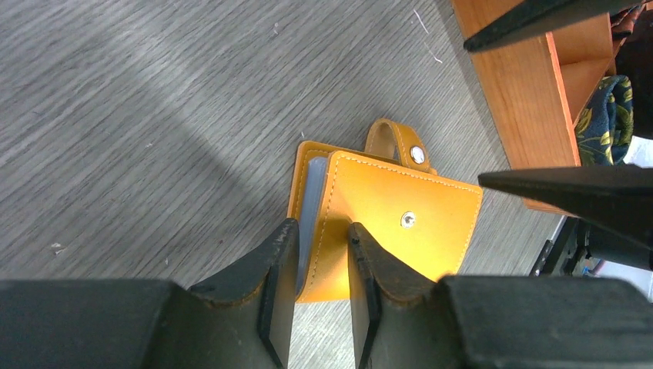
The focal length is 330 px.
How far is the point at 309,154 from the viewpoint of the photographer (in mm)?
156

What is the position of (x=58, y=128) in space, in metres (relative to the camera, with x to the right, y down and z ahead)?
(-0.086, -0.019, 0.106)

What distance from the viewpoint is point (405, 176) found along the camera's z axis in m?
0.156

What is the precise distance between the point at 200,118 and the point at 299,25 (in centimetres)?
6.2

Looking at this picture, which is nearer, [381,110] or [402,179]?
[402,179]

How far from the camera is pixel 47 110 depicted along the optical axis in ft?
0.341

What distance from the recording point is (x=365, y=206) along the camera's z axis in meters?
0.150

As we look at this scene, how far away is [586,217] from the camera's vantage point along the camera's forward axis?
0.392 ft

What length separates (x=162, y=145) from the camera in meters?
0.124

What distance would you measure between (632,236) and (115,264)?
0.176 m

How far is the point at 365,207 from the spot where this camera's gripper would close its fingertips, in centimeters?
2.2

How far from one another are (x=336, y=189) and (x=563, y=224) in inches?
13.32

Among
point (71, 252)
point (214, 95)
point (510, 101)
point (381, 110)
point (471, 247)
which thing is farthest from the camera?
point (471, 247)

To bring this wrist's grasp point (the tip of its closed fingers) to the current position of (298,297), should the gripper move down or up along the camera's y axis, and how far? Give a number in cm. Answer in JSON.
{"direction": "down", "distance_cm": 3.0}

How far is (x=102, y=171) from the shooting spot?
11.4 cm

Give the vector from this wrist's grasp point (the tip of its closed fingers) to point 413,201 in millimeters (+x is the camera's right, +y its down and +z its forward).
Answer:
(45, -10, 12)

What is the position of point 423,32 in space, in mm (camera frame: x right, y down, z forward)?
(58, -92, 197)

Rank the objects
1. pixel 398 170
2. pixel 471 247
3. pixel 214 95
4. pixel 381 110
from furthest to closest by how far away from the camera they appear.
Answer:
1. pixel 471 247
2. pixel 381 110
3. pixel 398 170
4. pixel 214 95

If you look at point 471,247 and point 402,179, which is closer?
point 402,179

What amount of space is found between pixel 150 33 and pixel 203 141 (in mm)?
42

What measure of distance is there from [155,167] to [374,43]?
125mm

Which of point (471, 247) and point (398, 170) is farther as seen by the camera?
point (471, 247)

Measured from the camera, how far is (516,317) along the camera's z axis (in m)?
0.031

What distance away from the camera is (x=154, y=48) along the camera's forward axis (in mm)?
118

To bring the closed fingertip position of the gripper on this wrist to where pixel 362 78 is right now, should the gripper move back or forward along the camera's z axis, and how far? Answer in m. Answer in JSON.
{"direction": "forward", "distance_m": 0.026}

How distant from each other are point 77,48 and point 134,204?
0.054m

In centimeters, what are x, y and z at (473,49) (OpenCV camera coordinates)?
(6.9, -6.4, 15.4)
